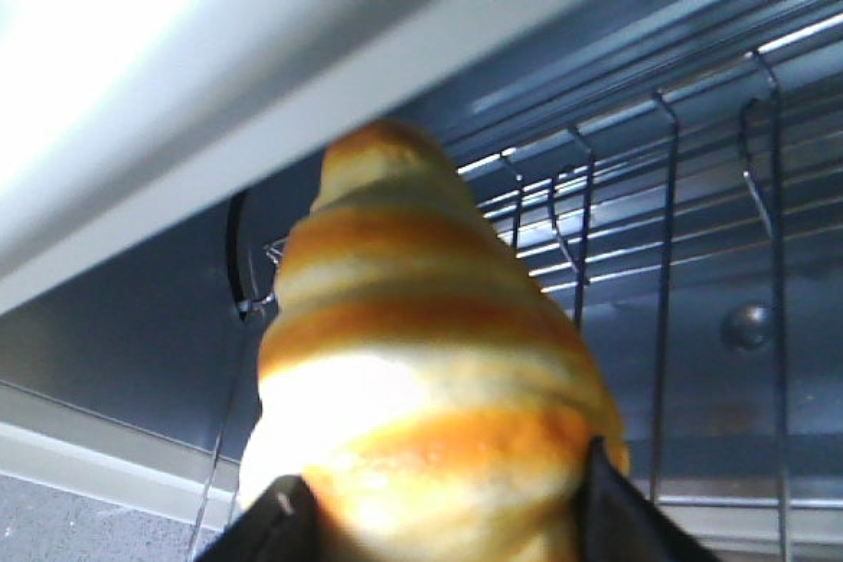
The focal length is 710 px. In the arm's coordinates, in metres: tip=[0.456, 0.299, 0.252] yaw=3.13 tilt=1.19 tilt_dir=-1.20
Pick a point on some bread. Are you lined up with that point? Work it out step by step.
Bread: at (437, 402)
Spot straight below the gripper: (448, 523)
Gap right in the picture ≈ 0.017 m
Gap up in the picture ≈ 0.006 m
Picture right, in the arm's axes = (cos(yaw), sin(yaw)) = (cos(3.13), sin(3.13)) = (-1.000, 0.012)
Picture up, in the arm's axes = (-sin(yaw), cos(yaw)) = (-0.012, -1.000)
Move = gap right × picture right + gap up × picture up = 0.017 × (-1.000, 0.012) + 0.006 × (-0.012, -1.000) = (-0.017, -0.006) m
Target = tip + move = (0.456, 0.299) + (-0.017, -0.006) = (0.439, 0.293) m
Distance to move = √((-0.017)² + (-0.006)²) = 0.018 m
Lined up (within 0.02 m)? 0.018 < 0.02, so yes
